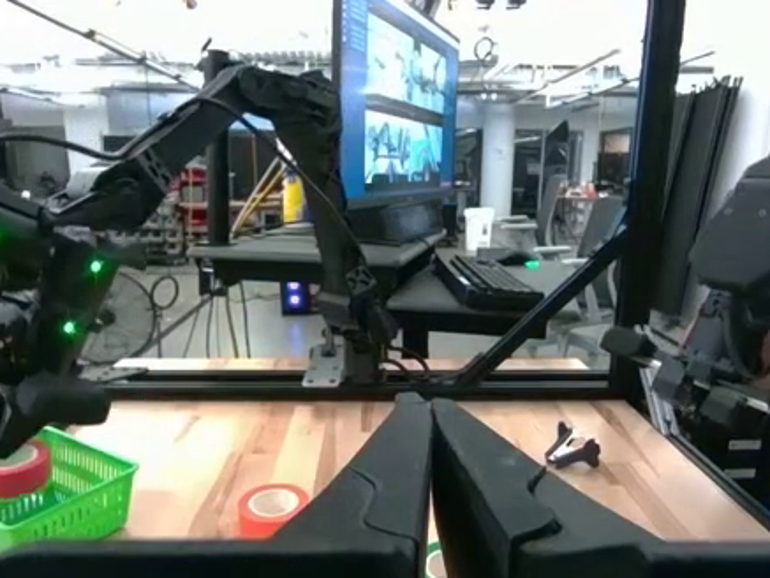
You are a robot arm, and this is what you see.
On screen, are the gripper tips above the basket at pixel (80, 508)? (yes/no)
Yes.
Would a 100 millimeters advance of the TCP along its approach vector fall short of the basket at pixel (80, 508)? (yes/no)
Yes.
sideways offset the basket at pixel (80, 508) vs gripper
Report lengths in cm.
Left 24 centimeters.
